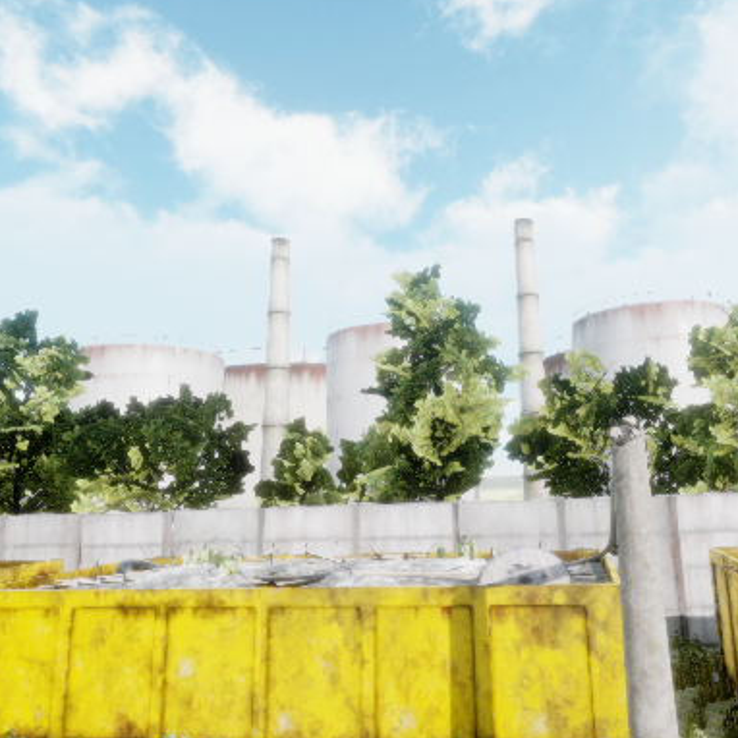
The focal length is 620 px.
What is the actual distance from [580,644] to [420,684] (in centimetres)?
258

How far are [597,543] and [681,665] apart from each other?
3823 mm

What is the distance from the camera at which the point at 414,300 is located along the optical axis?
67.1ft

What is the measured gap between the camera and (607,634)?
351 inches

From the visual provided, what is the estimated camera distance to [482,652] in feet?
31.0

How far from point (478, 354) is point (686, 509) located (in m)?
7.91

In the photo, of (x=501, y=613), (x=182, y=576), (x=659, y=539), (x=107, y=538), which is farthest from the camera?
(x=107, y=538)

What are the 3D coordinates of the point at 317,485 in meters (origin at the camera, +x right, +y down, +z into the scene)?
(-2.20, 5.68, 30.88)

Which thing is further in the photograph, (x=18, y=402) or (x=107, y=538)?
(x=18, y=402)

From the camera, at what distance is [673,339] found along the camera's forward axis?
43.2 m

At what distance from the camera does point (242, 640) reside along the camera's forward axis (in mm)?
10761

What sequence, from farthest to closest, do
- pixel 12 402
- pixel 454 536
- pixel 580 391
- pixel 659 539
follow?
pixel 12 402 → pixel 580 391 → pixel 454 536 → pixel 659 539

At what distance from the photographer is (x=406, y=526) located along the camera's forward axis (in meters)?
17.5

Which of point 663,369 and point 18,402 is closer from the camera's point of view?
point 663,369

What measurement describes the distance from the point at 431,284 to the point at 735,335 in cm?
936

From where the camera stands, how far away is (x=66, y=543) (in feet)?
68.2

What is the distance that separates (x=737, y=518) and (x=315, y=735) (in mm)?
11501

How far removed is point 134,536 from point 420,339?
10.4 meters

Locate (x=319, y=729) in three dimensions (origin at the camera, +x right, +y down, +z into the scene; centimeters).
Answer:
(-68, 569, 1010)

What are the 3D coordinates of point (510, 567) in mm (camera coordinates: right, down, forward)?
(2554, 3475, 10633)

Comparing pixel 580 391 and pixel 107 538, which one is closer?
pixel 107 538

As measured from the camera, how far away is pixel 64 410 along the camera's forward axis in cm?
2705

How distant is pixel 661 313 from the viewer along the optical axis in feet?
144
